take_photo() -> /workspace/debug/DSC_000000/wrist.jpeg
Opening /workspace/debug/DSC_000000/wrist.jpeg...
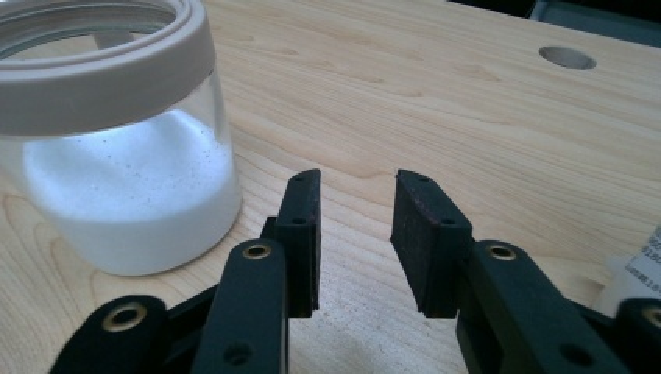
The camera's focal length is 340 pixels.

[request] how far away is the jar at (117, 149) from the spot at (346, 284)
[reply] 9.9 centimeters
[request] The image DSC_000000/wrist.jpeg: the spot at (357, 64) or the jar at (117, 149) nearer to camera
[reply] The jar at (117, 149)
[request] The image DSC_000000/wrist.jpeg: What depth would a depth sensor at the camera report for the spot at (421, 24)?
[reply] 36.0 centimeters
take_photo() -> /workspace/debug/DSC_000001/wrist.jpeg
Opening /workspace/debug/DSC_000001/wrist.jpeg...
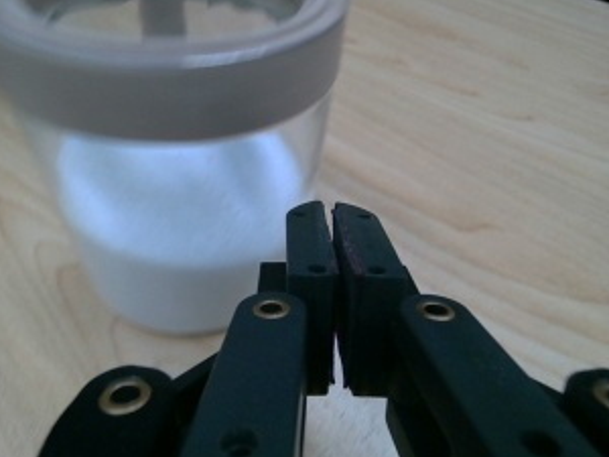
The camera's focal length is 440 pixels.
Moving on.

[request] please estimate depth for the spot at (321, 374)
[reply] 8.1 centimeters
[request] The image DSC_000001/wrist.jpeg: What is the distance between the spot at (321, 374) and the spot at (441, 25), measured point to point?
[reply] 30.7 centimeters
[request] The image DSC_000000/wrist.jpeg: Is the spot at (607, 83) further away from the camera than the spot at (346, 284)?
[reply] Yes
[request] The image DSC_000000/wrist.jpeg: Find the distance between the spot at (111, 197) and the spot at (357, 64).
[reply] 22.9 centimeters
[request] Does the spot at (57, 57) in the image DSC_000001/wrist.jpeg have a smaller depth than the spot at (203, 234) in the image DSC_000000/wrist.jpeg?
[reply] Yes
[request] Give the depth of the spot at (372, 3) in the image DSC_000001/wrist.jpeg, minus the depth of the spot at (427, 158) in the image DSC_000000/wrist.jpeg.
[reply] 12.5 centimeters
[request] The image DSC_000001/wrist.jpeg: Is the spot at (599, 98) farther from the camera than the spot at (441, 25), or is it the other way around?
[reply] The spot at (441, 25)
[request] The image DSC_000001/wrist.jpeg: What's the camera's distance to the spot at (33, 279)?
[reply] 14.5 centimeters
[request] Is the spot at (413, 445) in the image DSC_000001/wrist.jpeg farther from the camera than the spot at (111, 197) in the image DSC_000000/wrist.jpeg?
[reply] No
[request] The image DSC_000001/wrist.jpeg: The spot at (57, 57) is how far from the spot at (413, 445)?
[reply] 8.4 centimeters
